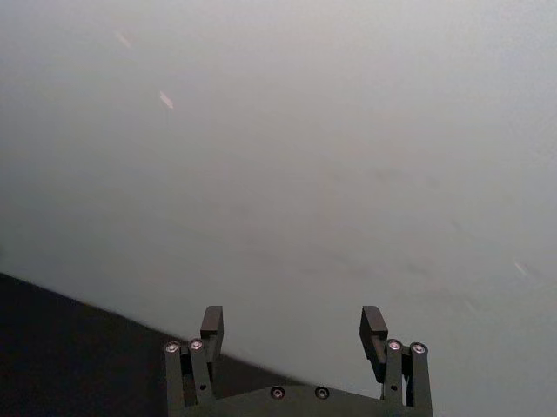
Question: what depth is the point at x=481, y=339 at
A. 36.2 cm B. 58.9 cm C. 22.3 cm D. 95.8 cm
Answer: A

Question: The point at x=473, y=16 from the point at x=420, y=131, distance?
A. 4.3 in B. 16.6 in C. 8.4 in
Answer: A

